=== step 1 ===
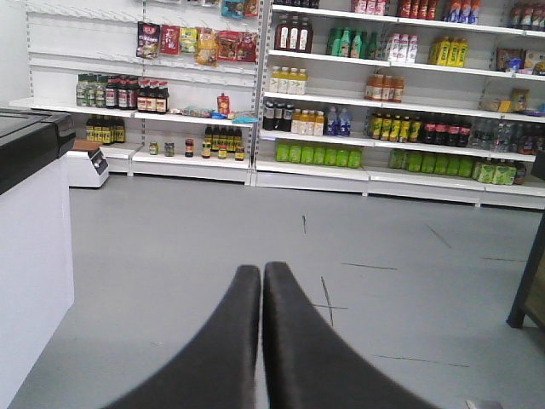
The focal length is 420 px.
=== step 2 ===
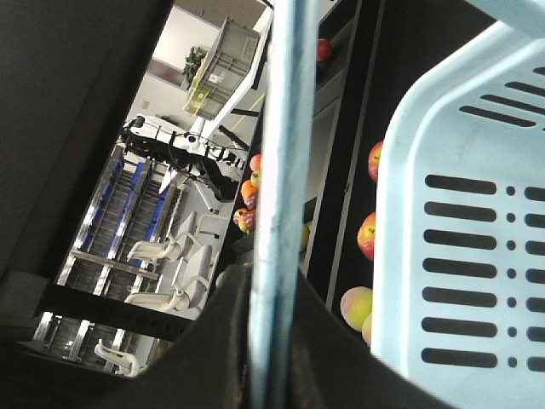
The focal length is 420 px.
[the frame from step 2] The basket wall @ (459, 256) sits 0.25 meters from the camera.
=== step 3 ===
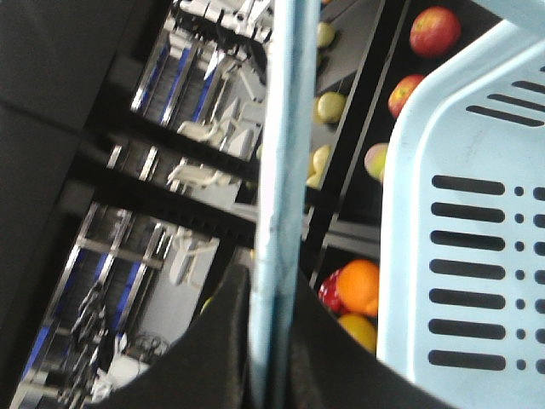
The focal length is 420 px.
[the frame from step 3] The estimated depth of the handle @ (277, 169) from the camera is 0.08 meters.
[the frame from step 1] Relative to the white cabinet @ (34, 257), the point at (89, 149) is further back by 1.95 meters.
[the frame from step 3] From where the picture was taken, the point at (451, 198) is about 0.25 meters away.
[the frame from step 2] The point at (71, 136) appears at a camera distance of 0.39 meters.
